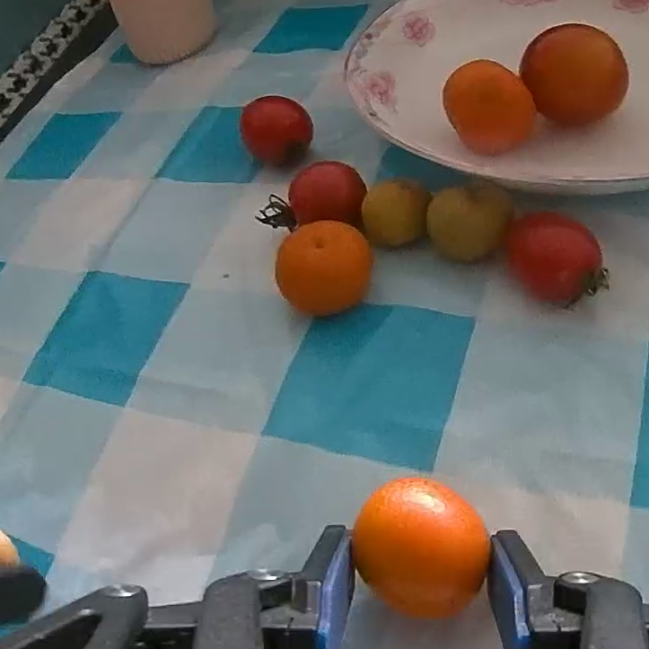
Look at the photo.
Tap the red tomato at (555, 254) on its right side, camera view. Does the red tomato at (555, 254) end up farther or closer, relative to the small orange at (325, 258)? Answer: Closer
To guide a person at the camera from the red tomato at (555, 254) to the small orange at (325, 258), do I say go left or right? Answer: Left
